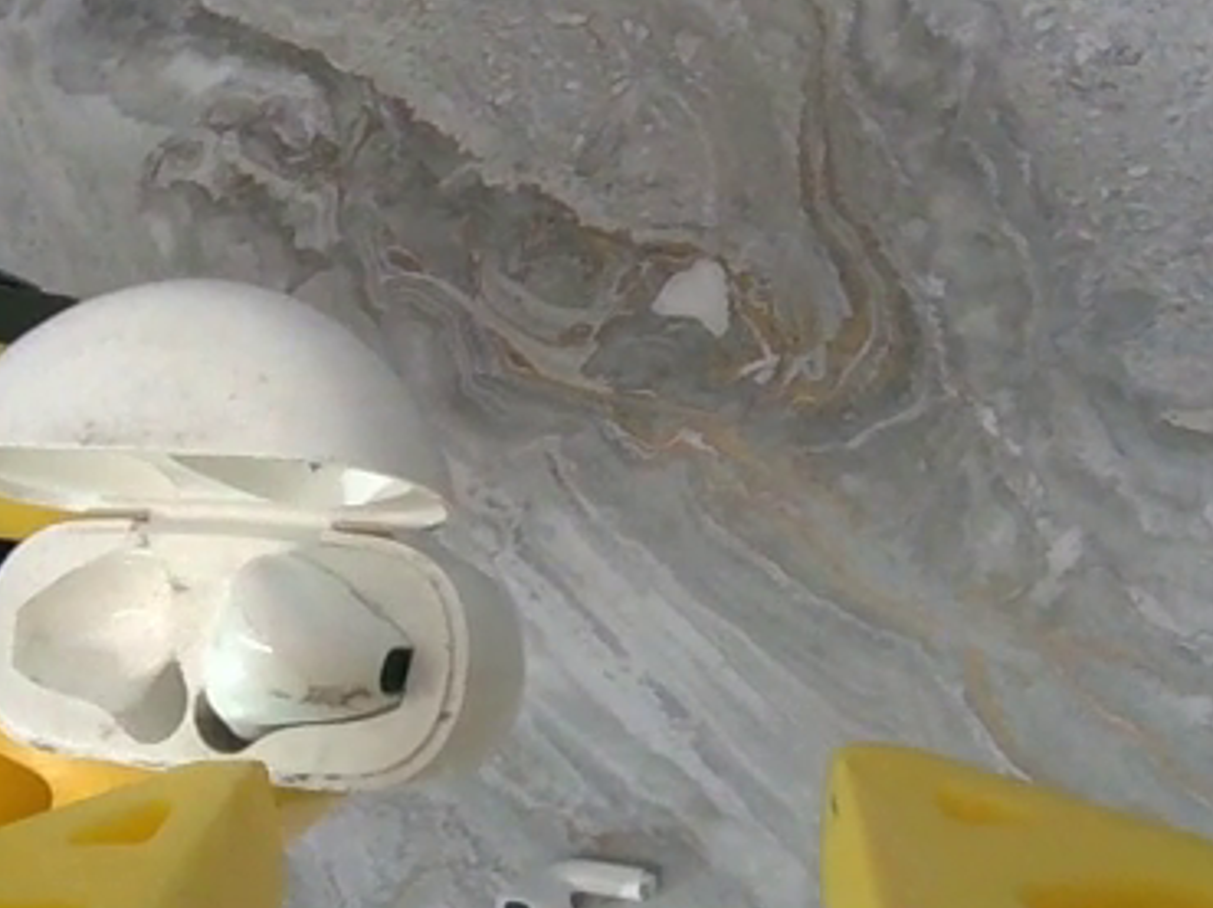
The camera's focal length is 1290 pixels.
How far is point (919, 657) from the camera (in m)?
0.256
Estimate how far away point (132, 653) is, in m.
0.107
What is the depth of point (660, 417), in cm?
30.7
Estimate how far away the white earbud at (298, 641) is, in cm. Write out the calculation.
Actual span ≈ 1.5 cm
Endpoints: (204, 664), (385, 620)
Span in the image = √((385 - 204)² + (664 - 620)²) = 186 px
Depth = focal length × actual span / span in the image = 1290 × 1.5 / 186 = 10.4 cm
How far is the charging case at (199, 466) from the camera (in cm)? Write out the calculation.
Actual span ≈ 4.1 cm
Endpoints: (152, 286), (281, 781)
Span in the image = √((281 - 152)² + (781 - 286)²) = 512 px
Depth = focal length × actual span / span in the image = 1290 × 4.1 / 512 = 10.3 cm
